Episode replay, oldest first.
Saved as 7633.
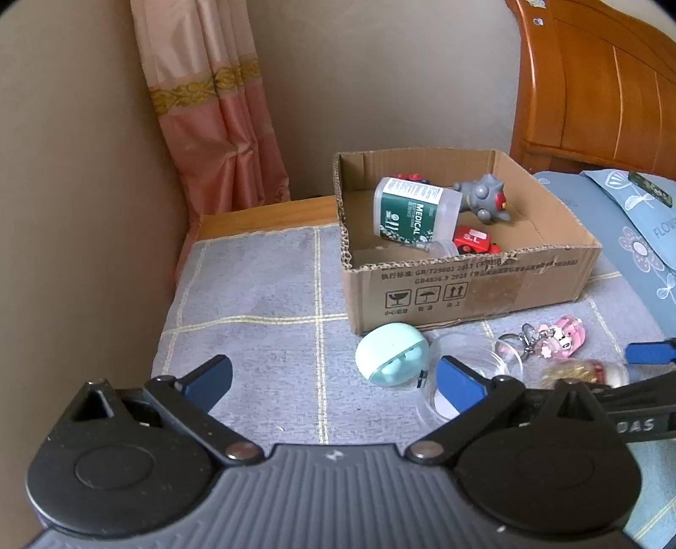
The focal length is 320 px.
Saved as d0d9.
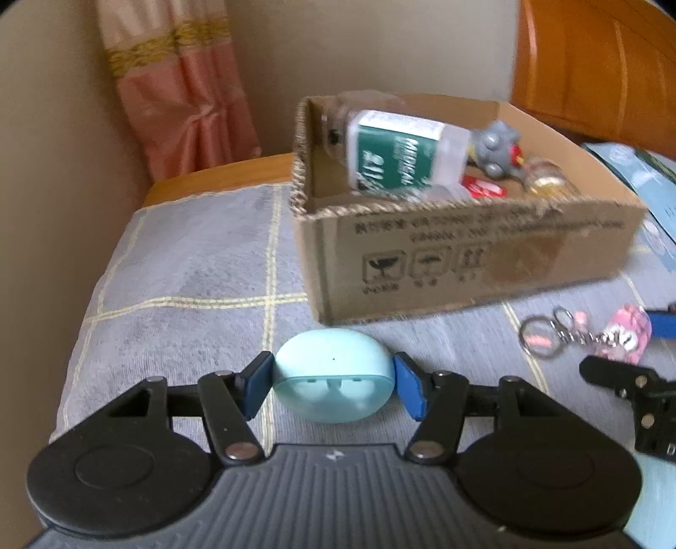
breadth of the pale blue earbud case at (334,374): 5.4 cm
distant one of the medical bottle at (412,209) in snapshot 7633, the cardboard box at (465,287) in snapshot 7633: the medical bottle
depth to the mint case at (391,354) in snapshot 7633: 23.3 cm
